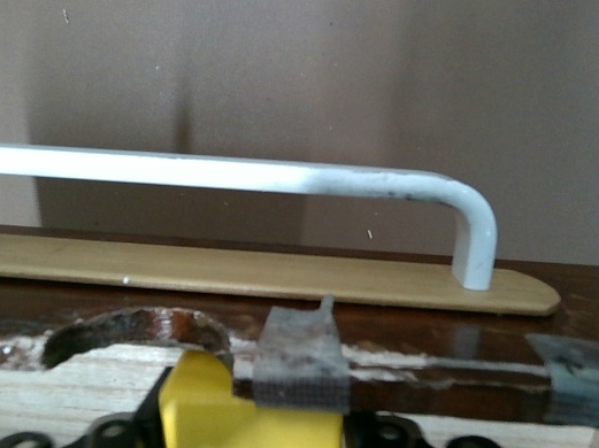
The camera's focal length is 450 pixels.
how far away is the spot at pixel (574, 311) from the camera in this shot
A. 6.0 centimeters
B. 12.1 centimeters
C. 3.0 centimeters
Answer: B. 12.1 centimeters
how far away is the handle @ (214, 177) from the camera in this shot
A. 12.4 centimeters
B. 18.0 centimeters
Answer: A. 12.4 centimeters
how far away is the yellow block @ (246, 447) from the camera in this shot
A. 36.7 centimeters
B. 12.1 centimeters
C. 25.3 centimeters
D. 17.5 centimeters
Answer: B. 12.1 centimeters
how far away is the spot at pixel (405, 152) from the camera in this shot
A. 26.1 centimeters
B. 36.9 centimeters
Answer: A. 26.1 centimeters
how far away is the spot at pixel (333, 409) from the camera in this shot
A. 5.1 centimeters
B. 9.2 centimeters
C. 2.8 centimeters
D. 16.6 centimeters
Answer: B. 9.2 centimeters
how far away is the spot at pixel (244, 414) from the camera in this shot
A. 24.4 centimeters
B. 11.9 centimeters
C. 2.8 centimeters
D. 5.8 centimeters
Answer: B. 11.9 centimeters
